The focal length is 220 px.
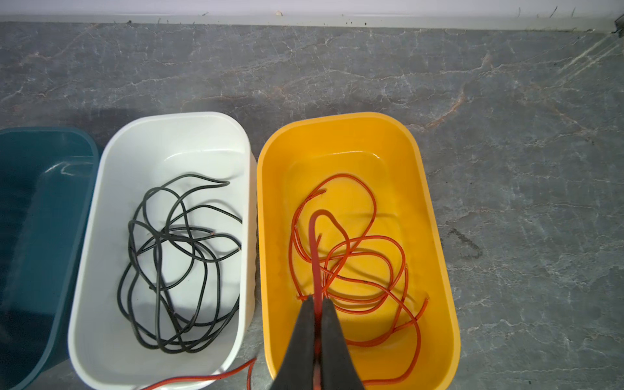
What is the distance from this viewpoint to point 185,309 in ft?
0.83

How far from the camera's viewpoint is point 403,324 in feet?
0.78

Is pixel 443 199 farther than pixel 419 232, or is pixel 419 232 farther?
pixel 443 199

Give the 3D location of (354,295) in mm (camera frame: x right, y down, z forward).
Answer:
(44, 115, 248)

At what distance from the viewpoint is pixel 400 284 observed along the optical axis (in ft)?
0.81

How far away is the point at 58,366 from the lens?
25.3 cm

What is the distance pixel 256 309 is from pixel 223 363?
7.0 cm

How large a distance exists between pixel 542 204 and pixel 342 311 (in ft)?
0.88

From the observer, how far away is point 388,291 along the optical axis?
244mm

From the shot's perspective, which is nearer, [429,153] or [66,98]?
[429,153]

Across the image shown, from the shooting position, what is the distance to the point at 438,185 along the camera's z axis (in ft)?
0.90

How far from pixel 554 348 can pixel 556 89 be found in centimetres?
30.0

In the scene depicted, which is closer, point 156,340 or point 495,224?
point 156,340

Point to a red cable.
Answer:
[314, 257]

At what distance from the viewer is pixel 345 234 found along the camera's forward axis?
0.857ft

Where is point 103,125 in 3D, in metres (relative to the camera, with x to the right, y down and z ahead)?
(-0.312, -0.086, 0.321)

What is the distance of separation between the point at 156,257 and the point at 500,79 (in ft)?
1.65

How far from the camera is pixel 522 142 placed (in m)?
0.28
